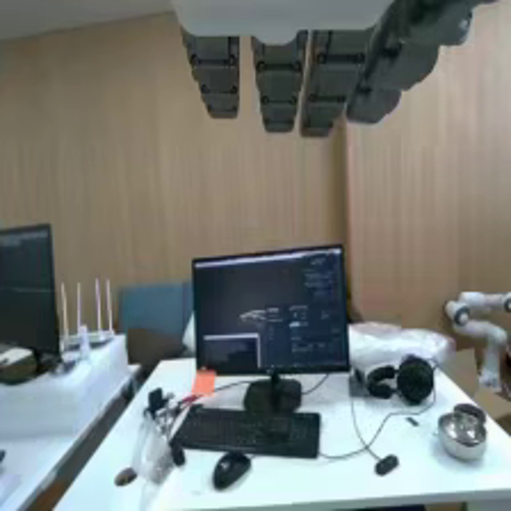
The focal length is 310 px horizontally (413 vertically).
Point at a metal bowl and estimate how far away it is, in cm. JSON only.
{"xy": [461, 432], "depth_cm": 80.6}
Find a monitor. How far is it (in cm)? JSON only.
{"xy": [272, 309], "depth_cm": 109.8}
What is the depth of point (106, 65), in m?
2.85
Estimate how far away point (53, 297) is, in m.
1.04
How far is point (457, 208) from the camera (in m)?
2.64
